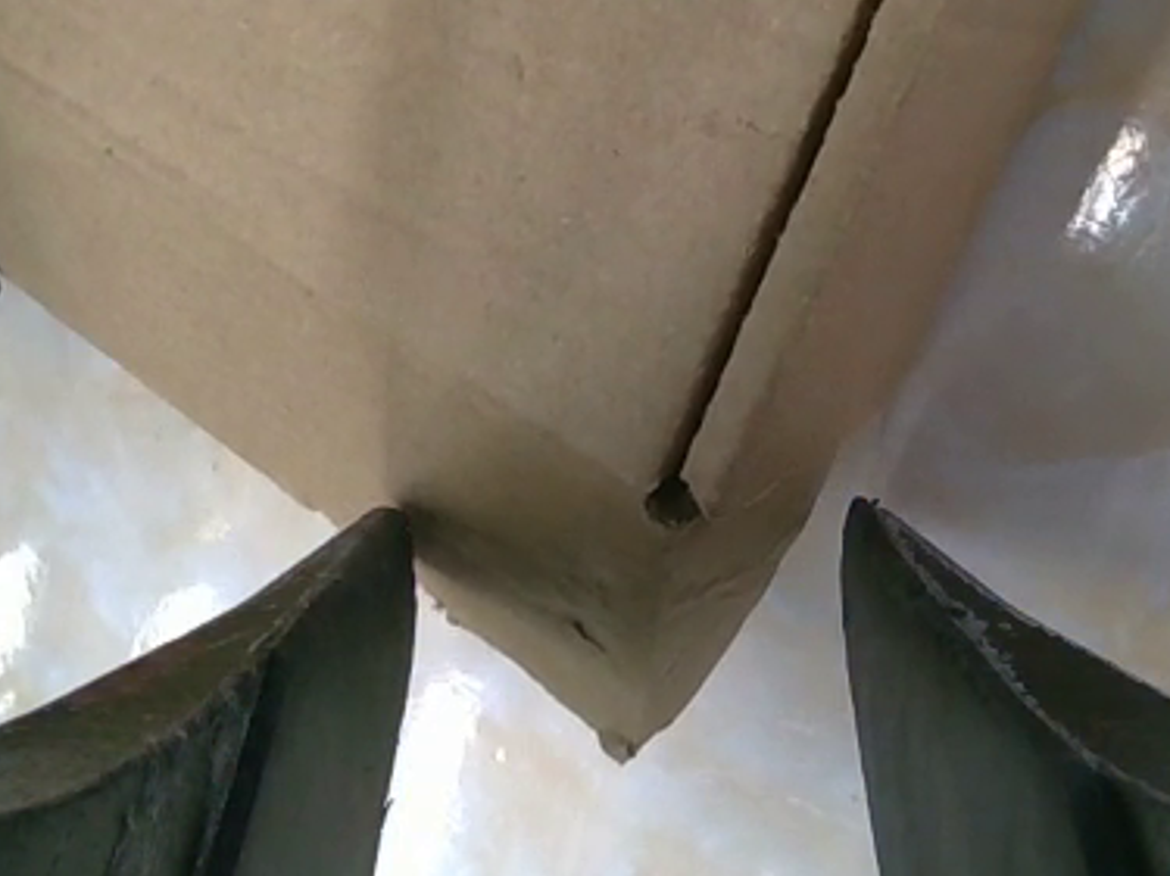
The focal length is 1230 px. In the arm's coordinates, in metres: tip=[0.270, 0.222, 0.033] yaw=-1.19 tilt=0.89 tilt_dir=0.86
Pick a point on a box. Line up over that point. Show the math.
Box: pixel (485, 38)
Going straight down, the gripper lands at: (630, 534)
Offset right in the image ≈ 0.004 m
Offset up in the image ≈ 0.054 m
Image right, in the arm's axes = (cos(yaw), sin(yaw)) = (cos(-1.19), sin(-1.19)) = (0.372, -0.928)
Image up, in the arm's axes = (-sin(yaw), cos(yaw)) = (0.928, 0.372)
Move = offset right · image right + offset up · image up = 0.004 · (0.372, -0.928) + 0.054 · (0.928, 0.372) = (0.052, 0.016) m
New position = tip + move = (0.270, 0.222) + (0.052, 0.016) = (0.322, 0.238) m
Length of the move = √(0.052² + 0.016²) = 0.054 m
Lined up before the move (within 0.02 m)? 0.054 ≥ 0.02, so no
